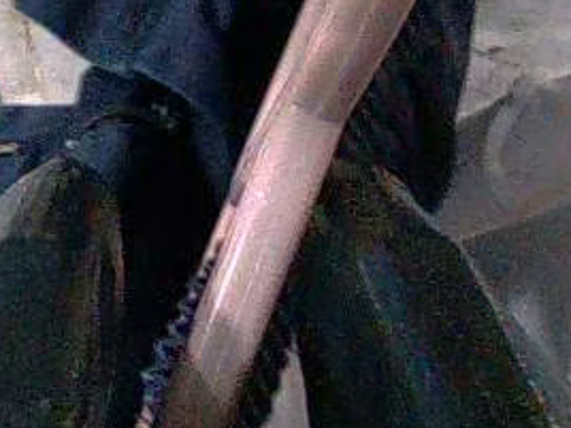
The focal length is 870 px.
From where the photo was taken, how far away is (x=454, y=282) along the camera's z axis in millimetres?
74

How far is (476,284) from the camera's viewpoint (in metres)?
0.075

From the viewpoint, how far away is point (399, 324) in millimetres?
71

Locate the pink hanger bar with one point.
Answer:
(359, 11)

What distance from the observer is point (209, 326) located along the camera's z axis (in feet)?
0.259

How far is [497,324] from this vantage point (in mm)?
71

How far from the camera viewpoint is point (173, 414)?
8.0 cm

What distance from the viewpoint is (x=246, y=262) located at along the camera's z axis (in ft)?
0.257

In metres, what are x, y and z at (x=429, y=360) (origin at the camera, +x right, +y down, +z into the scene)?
(0.010, 0.011, 0.068)

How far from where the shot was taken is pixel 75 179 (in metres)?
0.085

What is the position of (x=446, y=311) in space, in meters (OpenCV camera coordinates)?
(0.012, 0.007, 0.071)
